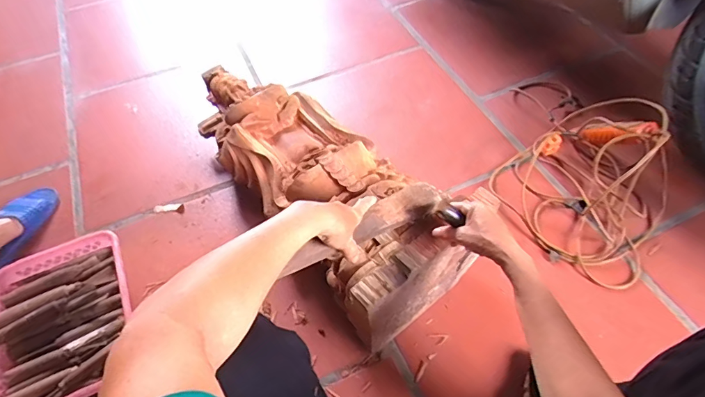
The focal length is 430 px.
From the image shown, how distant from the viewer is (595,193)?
0.961 meters

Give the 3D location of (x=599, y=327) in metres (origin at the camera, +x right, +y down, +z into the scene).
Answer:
(0.473, 0.247, 0.815)

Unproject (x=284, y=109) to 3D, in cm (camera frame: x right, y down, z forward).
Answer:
(-14.7, -19.4, 93.9)

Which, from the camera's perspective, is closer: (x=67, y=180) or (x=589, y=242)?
(x=589, y=242)

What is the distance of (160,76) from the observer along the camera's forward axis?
1.281m

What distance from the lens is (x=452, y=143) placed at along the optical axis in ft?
3.707

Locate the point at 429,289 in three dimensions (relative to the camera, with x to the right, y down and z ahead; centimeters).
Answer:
(13.6, 15.9, 75.0)

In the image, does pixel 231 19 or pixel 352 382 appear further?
pixel 231 19

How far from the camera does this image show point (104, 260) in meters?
0.843

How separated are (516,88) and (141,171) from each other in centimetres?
100.6

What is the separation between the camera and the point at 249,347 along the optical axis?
36.1 cm

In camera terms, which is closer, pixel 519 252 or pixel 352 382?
pixel 519 252

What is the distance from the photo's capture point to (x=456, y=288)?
0.844m

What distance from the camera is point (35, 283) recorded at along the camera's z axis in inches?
32.52

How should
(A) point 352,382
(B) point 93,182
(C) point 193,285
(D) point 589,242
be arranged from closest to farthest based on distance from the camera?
(C) point 193,285 < (A) point 352,382 < (D) point 589,242 < (B) point 93,182

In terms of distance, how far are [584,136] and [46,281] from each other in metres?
1.192

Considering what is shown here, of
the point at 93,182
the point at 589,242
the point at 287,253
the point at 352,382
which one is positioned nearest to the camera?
the point at 287,253

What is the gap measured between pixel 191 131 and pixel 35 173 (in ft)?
1.286

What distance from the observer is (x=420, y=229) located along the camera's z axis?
69.1 centimetres

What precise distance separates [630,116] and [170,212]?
1.106 metres

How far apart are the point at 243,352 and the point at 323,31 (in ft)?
4.226

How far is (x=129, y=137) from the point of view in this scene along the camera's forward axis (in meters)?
1.129

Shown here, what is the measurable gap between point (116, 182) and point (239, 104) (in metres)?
0.392
